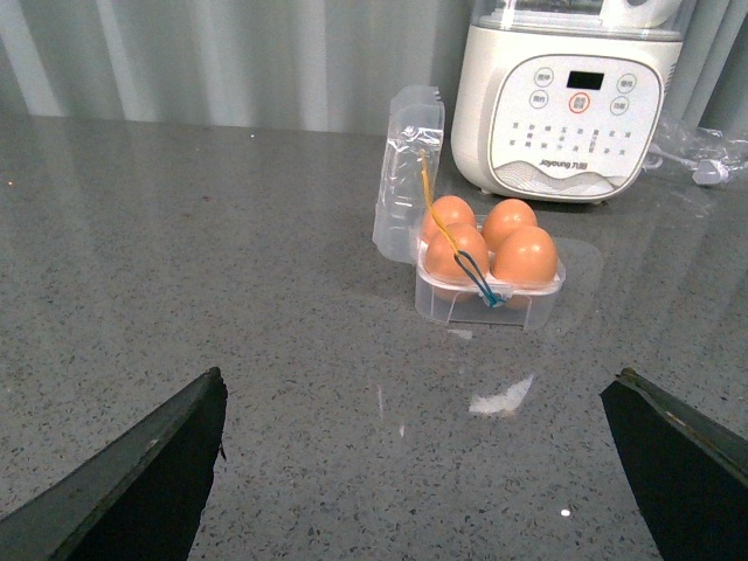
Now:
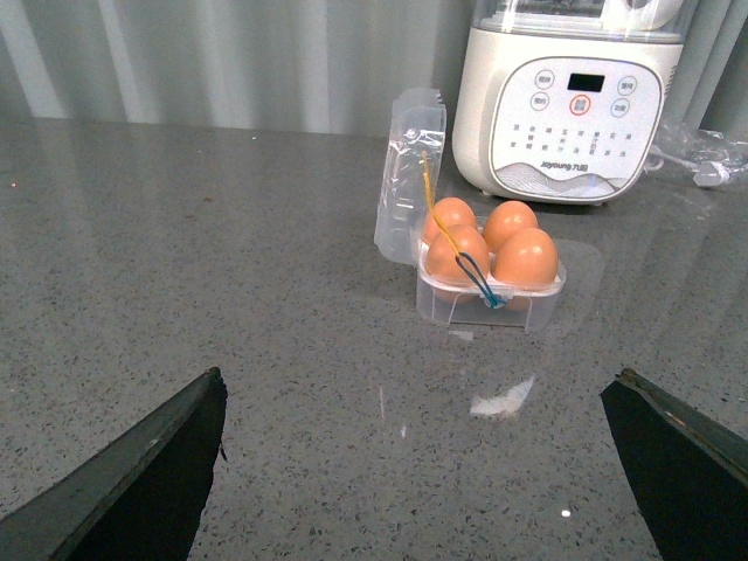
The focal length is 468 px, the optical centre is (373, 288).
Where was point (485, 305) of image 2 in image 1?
[484, 304]
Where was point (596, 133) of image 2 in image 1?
[595, 131]
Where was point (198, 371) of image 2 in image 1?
[196, 370]
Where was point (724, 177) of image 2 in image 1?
[723, 175]
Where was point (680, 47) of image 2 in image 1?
[680, 45]
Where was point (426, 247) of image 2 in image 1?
[424, 245]
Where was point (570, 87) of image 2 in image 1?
[570, 84]
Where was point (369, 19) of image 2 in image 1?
[368, 17]
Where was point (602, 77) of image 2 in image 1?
[601, 75]
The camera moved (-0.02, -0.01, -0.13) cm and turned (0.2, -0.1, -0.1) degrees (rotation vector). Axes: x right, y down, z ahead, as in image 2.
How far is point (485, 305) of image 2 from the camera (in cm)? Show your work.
Same point in image 1: (484, 304)
Lens distortion: small
Corrected for the turn = (484, 304) rotated by (-0.2, 0.1, 0.1) degrees = (485, 306)
Shift in y = 306 - 305 = 1 px, too small to triangulate
Depth: about 30.6 cm
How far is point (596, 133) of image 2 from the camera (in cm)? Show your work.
Same point in image 1: (595, 131)
Lens distortion: small
Corrected for the turn = (595, 131) rotated by (-0.2, 0.1, 0.1) degrees = (596, 133)
Shift in x = 596 - 596 = 0 px, too small to triangulate
Depth: about 43.8 cm
